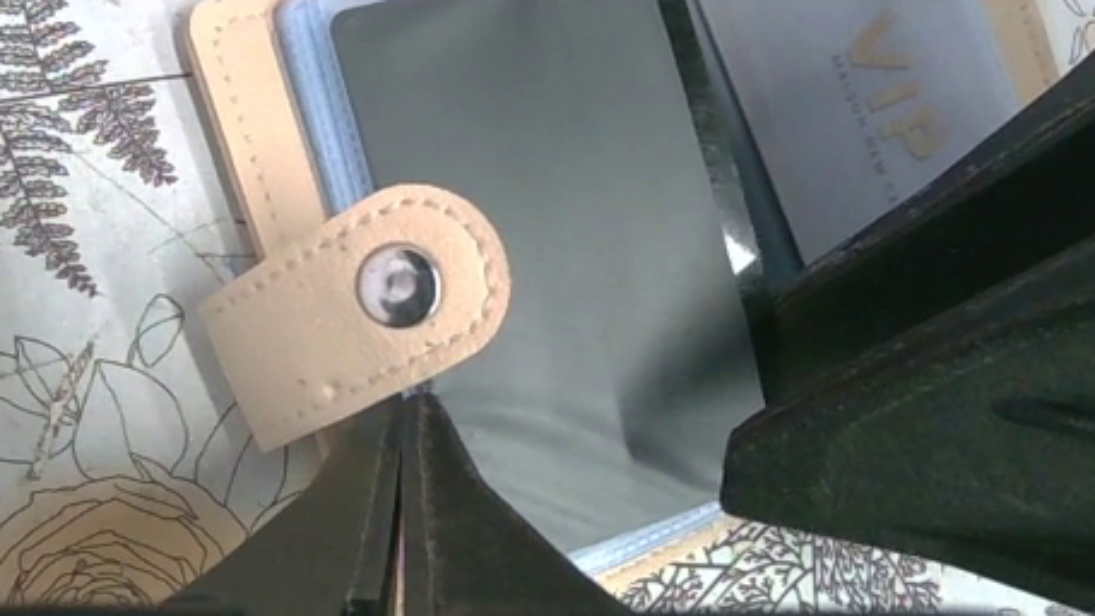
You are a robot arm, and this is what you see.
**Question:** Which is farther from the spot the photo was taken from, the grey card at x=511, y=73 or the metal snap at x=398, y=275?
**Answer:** the grey card

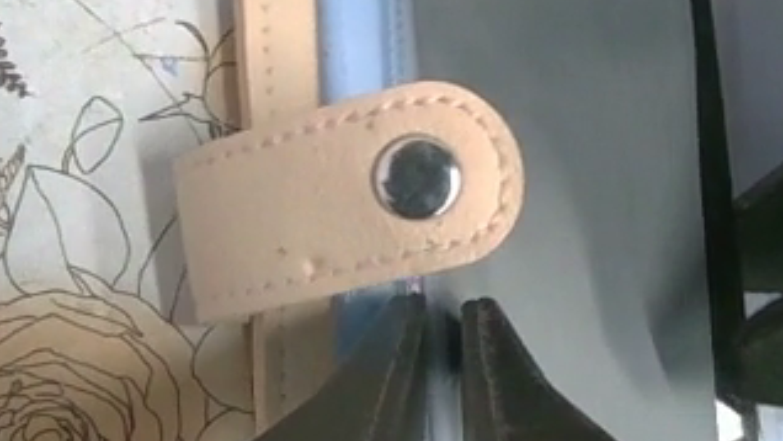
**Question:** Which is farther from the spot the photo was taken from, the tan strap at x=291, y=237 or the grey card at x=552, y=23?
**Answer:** the grey card

